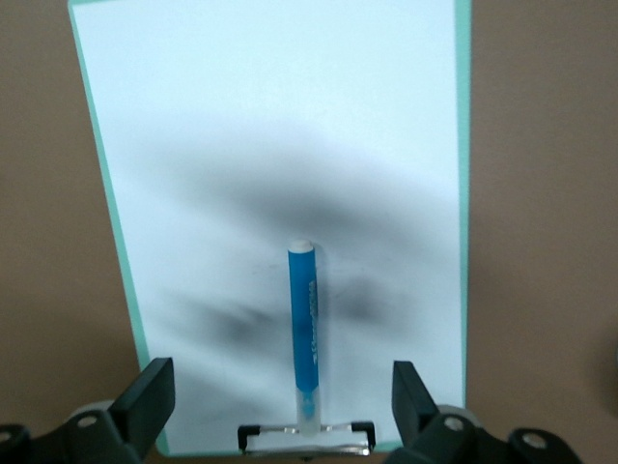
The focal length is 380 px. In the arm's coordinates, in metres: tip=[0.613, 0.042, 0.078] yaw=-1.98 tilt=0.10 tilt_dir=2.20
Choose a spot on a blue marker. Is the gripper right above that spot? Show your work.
Blue marker: at (304, 329)
Where the gripper would land: (297, 308)
Offset right in the image ≈ 0.004 m
Offset up in the image ≈ -0.014 m
Image right, in the arm's axes = (cos(yaw), sin(yaw)) = (cos(-1.98), sin(-1.98)) = (-0.398, -0.917)
Image up, in the arm's axes = (-sin(yaw), cos(yaw)) = (0.917, -0.398)
Move = offset right · image right + offset up · image up = 0.004 · (-0.398, -0.917) + (-0.014) · (0.917, -0.398) = (-0.014, 0.002) m
Target = tip + move = (0.613, 0.042) + (-0.014, 0.002) = (0.599, 0.044) m
Length of the move = √((-0.014)² + 0.002²) = 0.014 m
Lined up (within 0.02 m)? 0.014 < 0.02, so yes
